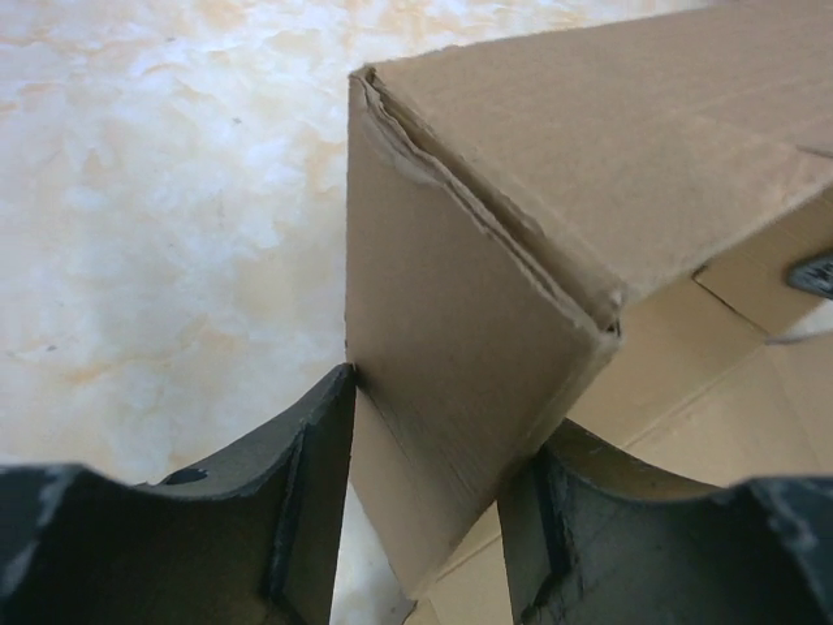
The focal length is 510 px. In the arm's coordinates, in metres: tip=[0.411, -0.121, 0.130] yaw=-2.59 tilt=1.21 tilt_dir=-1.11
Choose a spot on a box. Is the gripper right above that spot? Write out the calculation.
Box: at (577, 201)
Going straight down, the gripper lands at: (426, 378)
Offset right in the picture ~ 0.004 m
Offset up in the picture ~ 0.010 m
Picture right, in the arm's axes = (cos(yaw), sin(yaw)) = (cos(-2.59), sin(-2.59)) = (-0.852, -0.524)
Picture up, in the arm's axes = (-sin(yaw), cos(yaw)) = (0.524, -0.852)
Move = offset right * picture right + offset up * picture up = 0.004 * (-0.852, -0.524) + 0.010 * (0.524, -0.852) = (0.002, -0.011) m
New position = tip + move = (0.411, -0.121) + (0.002, -0.011) = (0.413, -0.132) m
Length of the move = sqrt(0.002**2 + (-0.011)**2) = 0.011 m
Lined up (within 0.02 m)? 0.011 < 0.02, so yes
